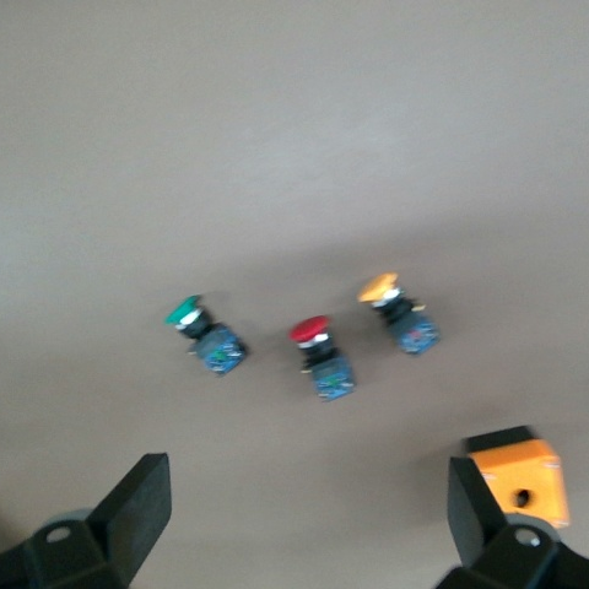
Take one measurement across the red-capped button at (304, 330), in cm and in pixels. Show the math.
Physical size ≈ 4.0 cm
Opposite edges: (291, 338), (328, 319)
Apparent size = √((328 - 291)² + (338 - 319)²) = 42 px
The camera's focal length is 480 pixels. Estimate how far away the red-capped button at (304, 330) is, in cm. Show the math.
Distance from the camera = focal length · physical size / apparent size = 480 · 4.0 / 42 = 45.7 cm
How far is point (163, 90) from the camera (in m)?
0.437
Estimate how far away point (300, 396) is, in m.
0.498
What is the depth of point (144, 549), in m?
0.129
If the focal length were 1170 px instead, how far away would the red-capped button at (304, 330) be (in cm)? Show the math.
Distance from the camera = focal length · physical size / apparent size = 1170 · 4.0 / 42 = 111.4 cm
